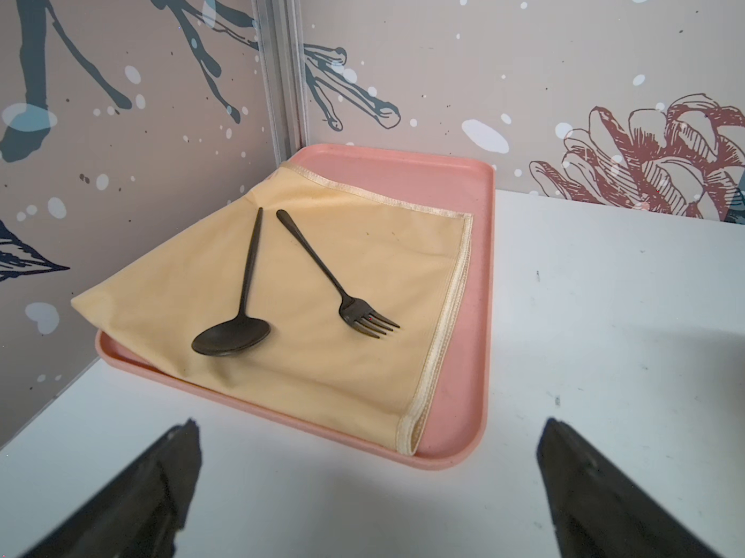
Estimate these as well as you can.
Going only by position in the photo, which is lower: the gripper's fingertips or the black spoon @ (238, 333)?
The gripper's fingertips
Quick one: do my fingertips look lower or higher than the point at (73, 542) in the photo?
Higher
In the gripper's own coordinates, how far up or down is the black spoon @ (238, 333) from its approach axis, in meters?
Down: 0.082 meters
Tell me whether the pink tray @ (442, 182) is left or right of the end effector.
Right
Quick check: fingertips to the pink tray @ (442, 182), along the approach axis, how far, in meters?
Roughly 0.371 meters
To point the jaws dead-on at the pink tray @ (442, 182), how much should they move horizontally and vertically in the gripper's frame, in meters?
Right: 0.091 meters, down: 0.062 meters
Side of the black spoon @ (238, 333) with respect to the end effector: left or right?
Left
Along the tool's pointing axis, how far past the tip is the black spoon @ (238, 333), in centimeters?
Roughly 13.1 centimeters
